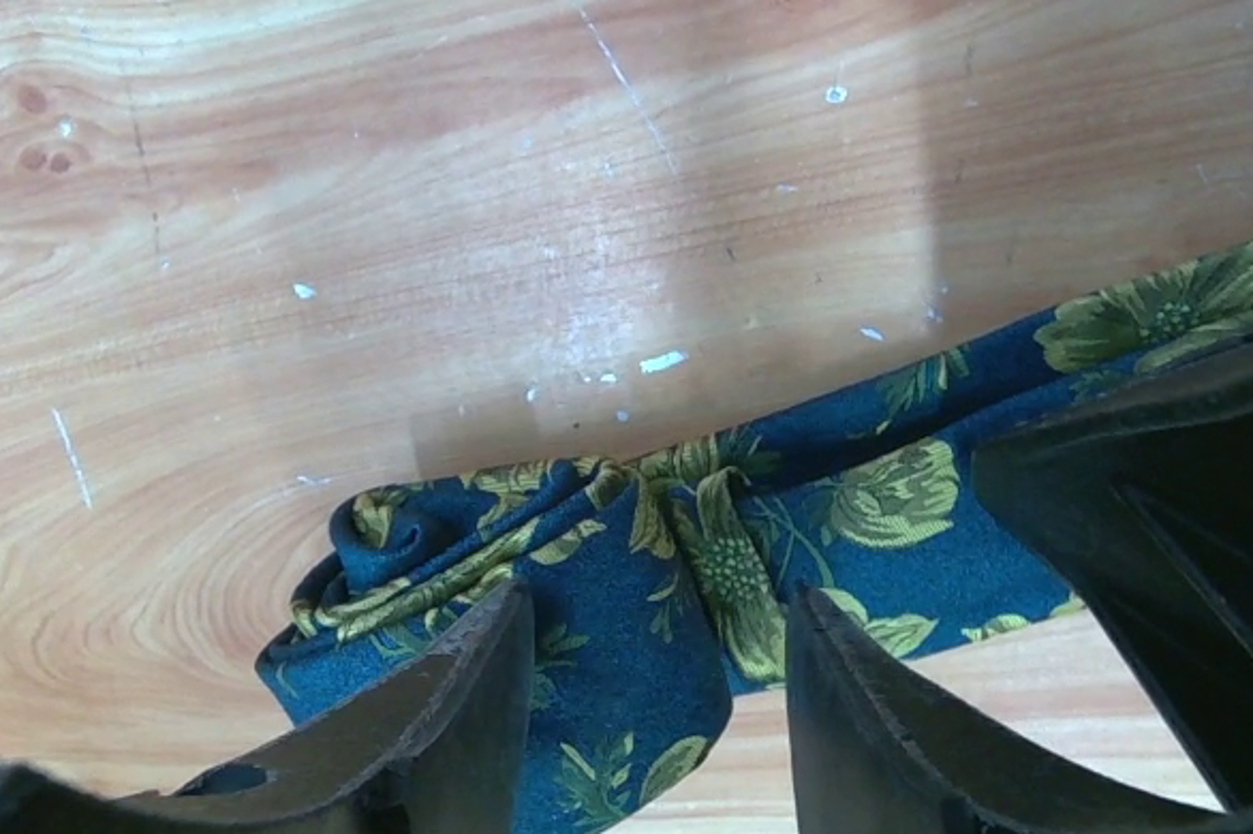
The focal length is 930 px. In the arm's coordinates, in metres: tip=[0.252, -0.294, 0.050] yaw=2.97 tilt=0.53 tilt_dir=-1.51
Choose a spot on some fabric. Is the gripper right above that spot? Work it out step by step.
Fabric: at (661, 546)
Going straight down, the gripper lands at: (661, 600)
Gap right in the image ≈ -0.001 m
Gap up in the image ≈ 0.007 m
Image right, in the arm's axes = (cos(yaw), sin(yaw)) = (cos(2.97), sin(2.97)) = (-0.985, 0.171)
Image up, in the arm's axes = (-sin(yaw), cos(yaw)) = (-0.171, -0.985)
Move = gap right × image right + gap up × image up = -0.001 × (-0.985, 0.171) + 0.007 × (-0.171, -0.985) = (0.000, -0.007) m
Goal = tip + move = (0.252, -0.294) + (0.000, -0.007) = (0.252, -0.301) m
Length of the move = √(0.000² + (-0.007)²) = 0.007 m
Lined up (within 0.02 m)? 0.007 < 0.02, so yes
